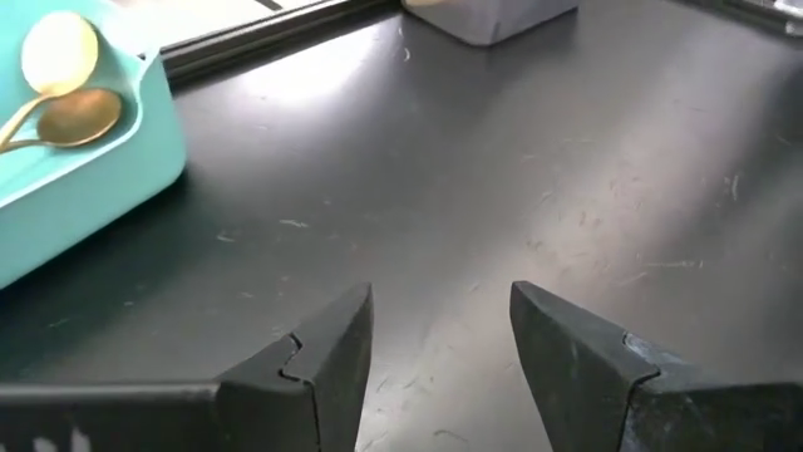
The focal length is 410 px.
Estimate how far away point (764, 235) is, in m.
0.252
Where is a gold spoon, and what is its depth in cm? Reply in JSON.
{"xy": [79, 117], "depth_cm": 25.3}
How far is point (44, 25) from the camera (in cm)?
24.8
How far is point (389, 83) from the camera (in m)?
0.340
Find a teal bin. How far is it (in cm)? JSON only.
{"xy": [70, 188], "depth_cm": 19.5}
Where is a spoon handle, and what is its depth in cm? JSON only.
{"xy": [13, 126], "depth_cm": 23.1}
